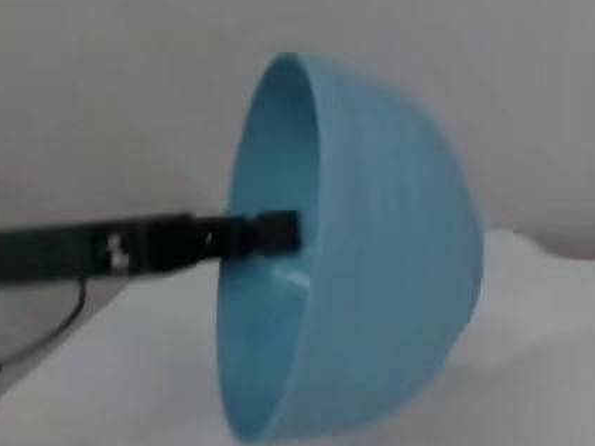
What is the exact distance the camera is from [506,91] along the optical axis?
0.504 m

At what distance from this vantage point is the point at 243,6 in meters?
0.582

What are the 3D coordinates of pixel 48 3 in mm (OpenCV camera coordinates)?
(-210, -186, 714)

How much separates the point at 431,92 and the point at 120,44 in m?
0.285

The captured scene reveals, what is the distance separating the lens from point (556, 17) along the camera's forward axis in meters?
0.452

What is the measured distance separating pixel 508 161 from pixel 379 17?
121mm

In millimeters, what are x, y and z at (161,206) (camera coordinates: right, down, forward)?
(-134, -16, 841)

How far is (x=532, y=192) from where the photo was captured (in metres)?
0.549

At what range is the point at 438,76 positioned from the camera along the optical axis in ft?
1.730

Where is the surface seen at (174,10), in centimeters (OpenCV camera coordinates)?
(-9.1, -15.7, 62.7)

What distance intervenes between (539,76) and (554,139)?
0.142 ft

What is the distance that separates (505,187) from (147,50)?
11.96 inches

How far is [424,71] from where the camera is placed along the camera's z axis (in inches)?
20.85

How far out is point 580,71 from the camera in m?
0.467

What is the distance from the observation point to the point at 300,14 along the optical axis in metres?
0.557

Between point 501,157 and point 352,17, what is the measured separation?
0.417 ft

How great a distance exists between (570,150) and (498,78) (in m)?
0.059

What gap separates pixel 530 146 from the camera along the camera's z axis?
20.57 inches
